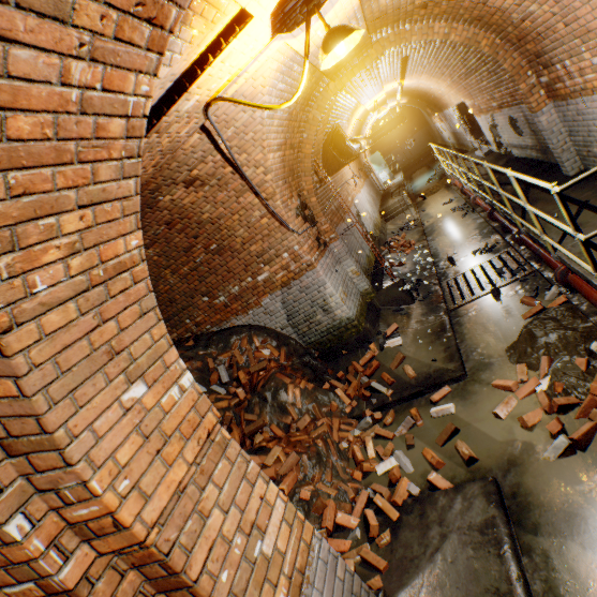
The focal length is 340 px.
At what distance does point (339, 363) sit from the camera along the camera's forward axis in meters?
6.82

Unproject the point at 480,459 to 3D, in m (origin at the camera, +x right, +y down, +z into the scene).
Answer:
(2.03, 1.78, 3.79)

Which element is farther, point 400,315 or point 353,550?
point 400,315

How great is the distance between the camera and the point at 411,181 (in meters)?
23.6

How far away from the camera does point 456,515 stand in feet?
11.0

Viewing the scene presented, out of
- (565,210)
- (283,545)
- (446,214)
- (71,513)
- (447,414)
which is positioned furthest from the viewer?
(446,214)

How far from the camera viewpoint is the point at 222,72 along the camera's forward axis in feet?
10.1

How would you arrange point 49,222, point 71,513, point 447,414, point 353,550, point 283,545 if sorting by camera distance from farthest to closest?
point 447,414 → point 353,550 → point 283,545 → point 71,513 → point 49,222

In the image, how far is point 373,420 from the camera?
17.6 feet

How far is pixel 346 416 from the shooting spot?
19.0 ft

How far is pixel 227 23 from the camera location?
266cm

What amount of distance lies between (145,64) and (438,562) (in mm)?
4084

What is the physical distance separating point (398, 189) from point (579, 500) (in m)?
16.5

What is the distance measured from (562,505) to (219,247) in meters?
5.76

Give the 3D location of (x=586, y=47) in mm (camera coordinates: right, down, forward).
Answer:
(3324, -2890, 3689)

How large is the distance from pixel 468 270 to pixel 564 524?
17.9 ft

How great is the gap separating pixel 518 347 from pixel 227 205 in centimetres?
484

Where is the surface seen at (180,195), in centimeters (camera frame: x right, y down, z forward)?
(-177, -157, 522)

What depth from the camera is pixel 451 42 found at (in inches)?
214

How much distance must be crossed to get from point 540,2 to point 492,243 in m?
5.01

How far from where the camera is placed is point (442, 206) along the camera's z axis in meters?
13.3

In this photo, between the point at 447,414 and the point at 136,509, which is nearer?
the point at 136,509
